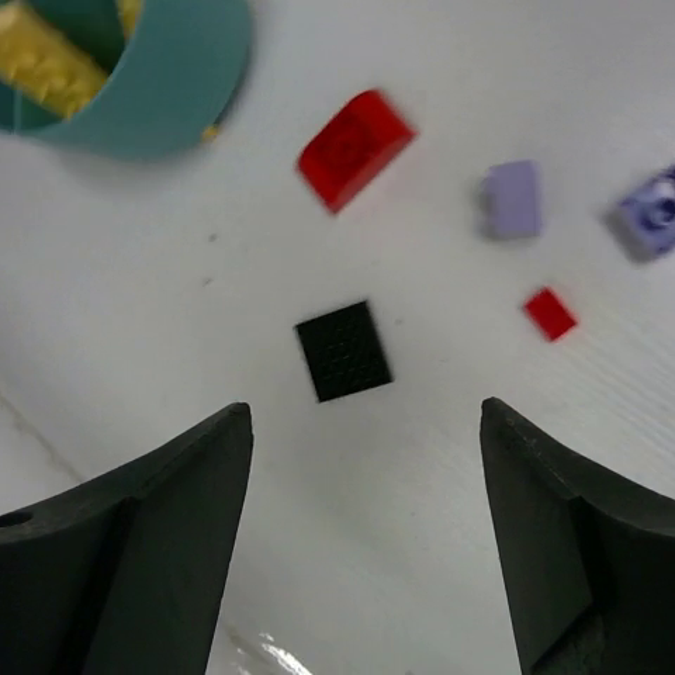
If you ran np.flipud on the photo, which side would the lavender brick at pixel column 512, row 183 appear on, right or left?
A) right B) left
A
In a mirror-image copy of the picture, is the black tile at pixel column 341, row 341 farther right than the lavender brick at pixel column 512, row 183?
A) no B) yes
B
